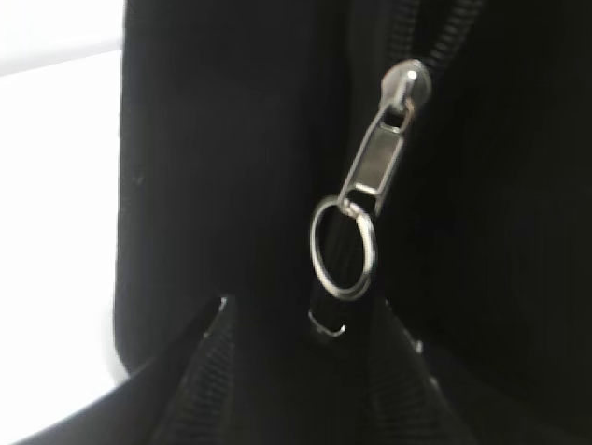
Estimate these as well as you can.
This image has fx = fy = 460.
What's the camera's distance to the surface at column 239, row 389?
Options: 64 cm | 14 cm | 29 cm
14 cm
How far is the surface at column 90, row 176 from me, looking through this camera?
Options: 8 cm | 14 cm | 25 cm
25 cm
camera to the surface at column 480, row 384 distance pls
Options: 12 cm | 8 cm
8 cm
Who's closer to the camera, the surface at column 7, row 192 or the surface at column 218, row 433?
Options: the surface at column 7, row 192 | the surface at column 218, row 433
the surface at column 218, row 433
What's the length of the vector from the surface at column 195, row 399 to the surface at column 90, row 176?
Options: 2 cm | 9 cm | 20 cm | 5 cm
20 cm
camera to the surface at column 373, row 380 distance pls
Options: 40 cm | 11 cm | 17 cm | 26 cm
11 cm
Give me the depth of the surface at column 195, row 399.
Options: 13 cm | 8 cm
8 cm
